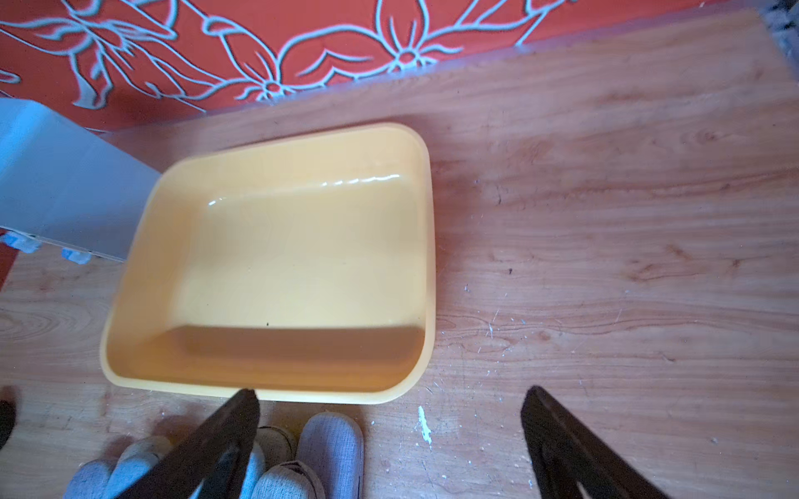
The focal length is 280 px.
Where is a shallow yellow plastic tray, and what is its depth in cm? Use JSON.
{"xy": [276, 293], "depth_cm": 34.8}
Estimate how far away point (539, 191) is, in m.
0.31
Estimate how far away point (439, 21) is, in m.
0.38
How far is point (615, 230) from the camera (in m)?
0.27
